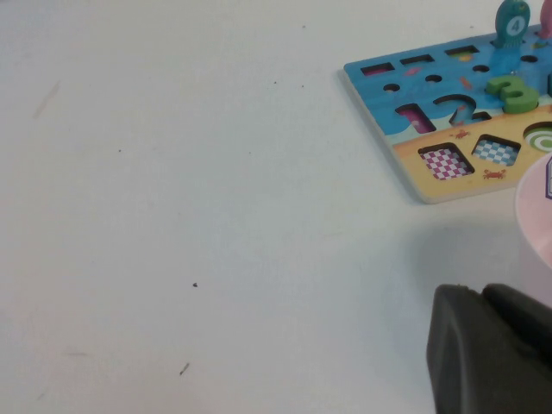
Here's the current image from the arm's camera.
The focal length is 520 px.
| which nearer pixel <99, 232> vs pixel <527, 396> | pixel <527, 396> |
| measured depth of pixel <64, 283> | 0.30 m |
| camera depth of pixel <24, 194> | 0.36 m |
